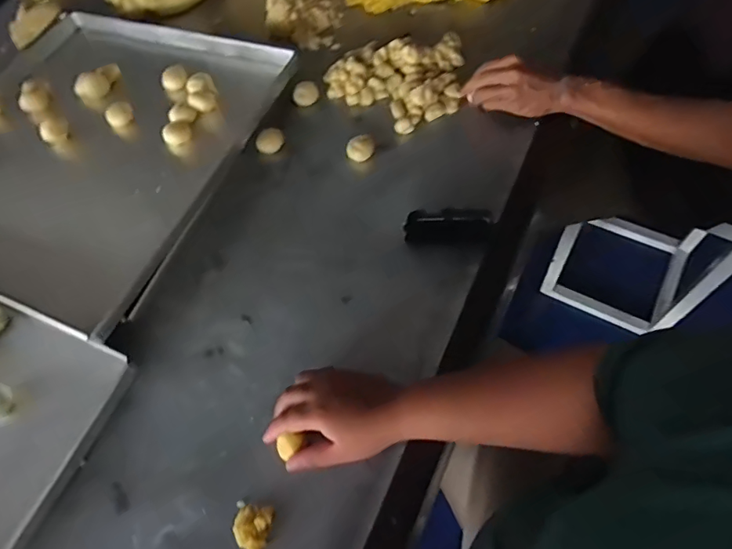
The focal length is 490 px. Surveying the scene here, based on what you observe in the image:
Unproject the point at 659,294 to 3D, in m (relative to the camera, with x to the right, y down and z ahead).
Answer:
(0.745, 0.051, 1.239)

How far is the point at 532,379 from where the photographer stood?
1.665ft

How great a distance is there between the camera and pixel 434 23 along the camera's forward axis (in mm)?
812

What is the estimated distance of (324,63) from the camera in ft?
2.71

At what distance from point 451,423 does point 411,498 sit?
86mm

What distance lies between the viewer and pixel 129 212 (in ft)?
2.22

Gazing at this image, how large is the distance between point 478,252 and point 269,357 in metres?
0.28

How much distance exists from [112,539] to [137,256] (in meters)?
0.33

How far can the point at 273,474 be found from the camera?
52.7 centimetres

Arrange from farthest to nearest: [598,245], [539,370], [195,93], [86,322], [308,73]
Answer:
[598,245], [308,73], [195,93], [86,322], [539,370]

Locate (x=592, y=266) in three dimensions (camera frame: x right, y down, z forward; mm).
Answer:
(563, -21, 1214)

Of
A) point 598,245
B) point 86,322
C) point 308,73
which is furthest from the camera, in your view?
point 598,245

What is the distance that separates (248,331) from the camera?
2.005 feet

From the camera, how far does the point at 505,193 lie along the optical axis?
2.049 feet

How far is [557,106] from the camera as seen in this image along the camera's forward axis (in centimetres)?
65.1

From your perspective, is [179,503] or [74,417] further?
[74,417]

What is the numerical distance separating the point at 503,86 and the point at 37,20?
866mm

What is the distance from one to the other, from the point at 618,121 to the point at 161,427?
65.8 cm

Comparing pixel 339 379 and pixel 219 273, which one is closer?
pixel 339 379

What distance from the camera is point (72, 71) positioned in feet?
2.86

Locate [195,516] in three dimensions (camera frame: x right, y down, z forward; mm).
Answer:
(-179, 255, 524)

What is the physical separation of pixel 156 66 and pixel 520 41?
64.3cm

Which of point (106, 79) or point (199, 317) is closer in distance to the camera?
point (199, 317)
